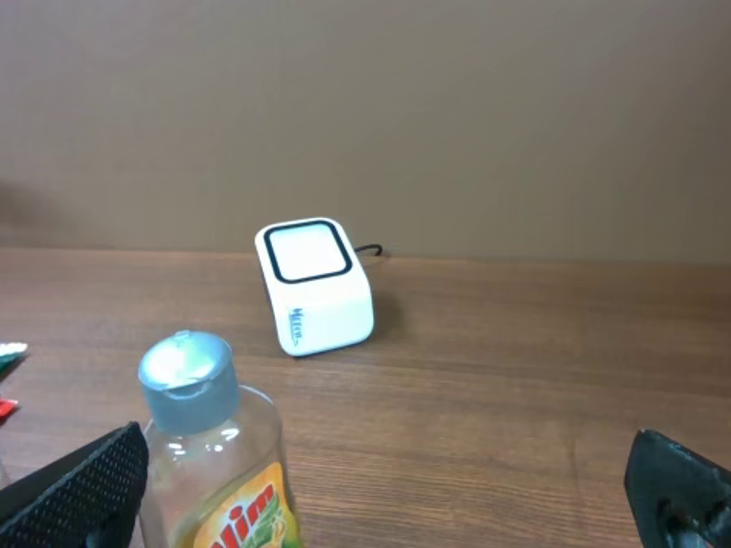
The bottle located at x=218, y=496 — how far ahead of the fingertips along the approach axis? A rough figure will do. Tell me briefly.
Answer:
About 6 centimeters.
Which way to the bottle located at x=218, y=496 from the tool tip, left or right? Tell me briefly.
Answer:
Going by the photo, left.
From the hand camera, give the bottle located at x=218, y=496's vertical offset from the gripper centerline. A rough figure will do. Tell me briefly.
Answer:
About 8 centimeters down.
